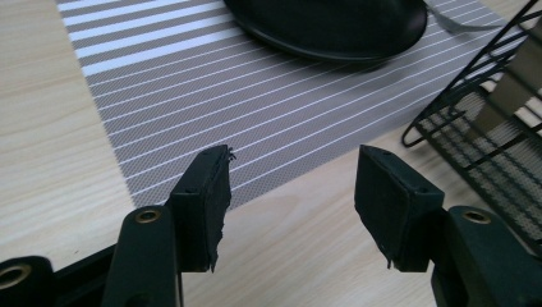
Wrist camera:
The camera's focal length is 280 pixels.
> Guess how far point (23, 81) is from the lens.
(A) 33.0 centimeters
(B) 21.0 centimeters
B
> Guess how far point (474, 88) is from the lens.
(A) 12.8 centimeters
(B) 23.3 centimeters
B
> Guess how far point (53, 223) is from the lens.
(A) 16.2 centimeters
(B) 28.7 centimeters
A
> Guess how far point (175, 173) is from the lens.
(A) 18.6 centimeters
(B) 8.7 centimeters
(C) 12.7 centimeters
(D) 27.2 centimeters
A
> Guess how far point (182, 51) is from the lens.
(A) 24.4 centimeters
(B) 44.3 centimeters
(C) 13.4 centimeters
A
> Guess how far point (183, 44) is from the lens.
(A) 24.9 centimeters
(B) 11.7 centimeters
A
